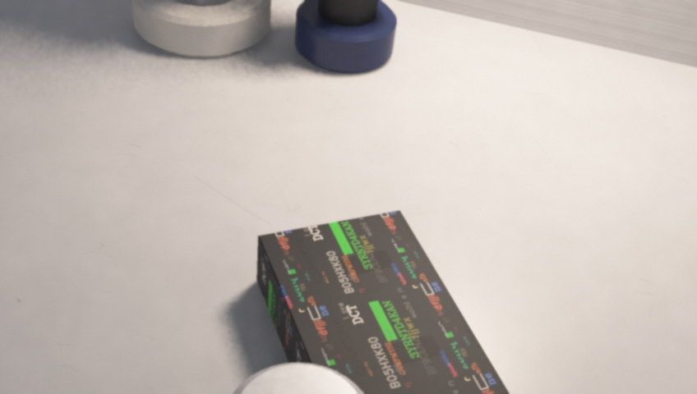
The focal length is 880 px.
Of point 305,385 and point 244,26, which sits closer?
point 305,385

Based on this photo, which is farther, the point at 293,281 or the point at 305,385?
the point at 293,281

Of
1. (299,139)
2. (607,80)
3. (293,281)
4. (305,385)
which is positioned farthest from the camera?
(607,80)

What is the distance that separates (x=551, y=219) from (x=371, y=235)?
150 mm

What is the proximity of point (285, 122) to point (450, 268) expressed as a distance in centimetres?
18.1

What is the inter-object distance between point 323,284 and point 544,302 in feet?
0.48

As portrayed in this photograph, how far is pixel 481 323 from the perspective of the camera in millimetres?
519

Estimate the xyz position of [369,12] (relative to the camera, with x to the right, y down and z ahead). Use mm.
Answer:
(17, -147, 701)

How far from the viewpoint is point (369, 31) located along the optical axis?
0.70m

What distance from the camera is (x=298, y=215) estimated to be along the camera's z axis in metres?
0.58

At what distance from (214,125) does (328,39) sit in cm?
12.0

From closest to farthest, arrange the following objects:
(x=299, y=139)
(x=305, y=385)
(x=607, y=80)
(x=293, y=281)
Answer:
(x=305, y=385) → (x=293, y=281) → (x=299, y=139) → (x=607, y=80)

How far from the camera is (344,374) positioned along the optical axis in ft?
1.43

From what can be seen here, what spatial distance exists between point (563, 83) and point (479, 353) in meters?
0.35

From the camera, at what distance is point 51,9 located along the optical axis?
2.458ft

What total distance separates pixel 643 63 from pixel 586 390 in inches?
14.94

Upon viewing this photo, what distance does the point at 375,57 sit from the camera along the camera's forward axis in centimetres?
70.9

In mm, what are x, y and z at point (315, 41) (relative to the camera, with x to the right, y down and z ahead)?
(-26, -124, 700)

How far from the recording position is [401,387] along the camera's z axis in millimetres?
432

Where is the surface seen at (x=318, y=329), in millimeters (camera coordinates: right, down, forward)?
(-16, 69, 455)

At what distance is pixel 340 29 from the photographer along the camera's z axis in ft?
2.29

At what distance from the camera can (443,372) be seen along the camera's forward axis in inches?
17.36
